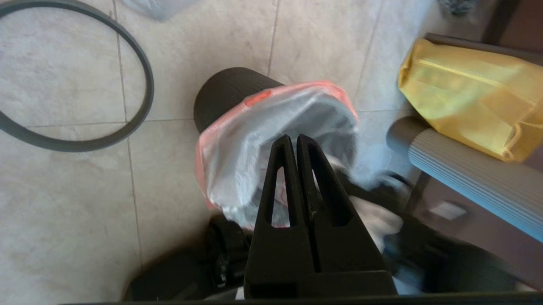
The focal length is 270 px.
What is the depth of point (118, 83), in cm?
50.9
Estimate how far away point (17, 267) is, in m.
0.580
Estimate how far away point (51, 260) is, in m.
0.607
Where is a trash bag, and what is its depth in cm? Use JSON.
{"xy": [274, 112], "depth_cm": 35.6}
